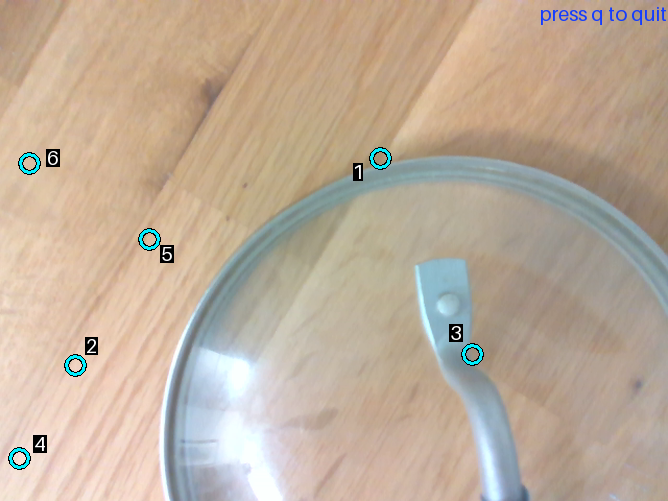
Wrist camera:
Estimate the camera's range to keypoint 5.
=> 190 millimetres.
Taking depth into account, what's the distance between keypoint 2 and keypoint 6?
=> 62 millimetres.
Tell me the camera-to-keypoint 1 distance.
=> 192 millimetres.
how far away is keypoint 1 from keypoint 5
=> 73 millimetres.
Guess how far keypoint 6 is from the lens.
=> 190 millimetres.
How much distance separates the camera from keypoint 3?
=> 190 millimetres.
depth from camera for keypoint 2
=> 187 millimetres.
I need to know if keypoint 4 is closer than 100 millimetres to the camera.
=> No.
